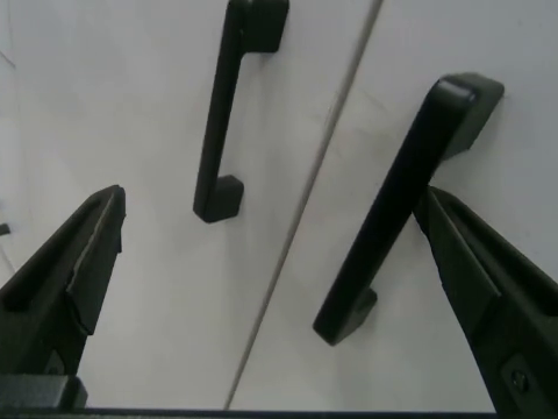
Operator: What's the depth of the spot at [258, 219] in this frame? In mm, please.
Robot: 201 mm
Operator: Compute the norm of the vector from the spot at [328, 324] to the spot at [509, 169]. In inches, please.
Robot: 3.3 in
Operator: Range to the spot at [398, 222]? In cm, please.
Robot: 12.7 cm
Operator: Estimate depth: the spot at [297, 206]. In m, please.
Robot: 0.183 m
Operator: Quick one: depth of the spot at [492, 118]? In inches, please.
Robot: 4.8 in
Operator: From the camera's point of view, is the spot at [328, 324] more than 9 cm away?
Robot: Yes
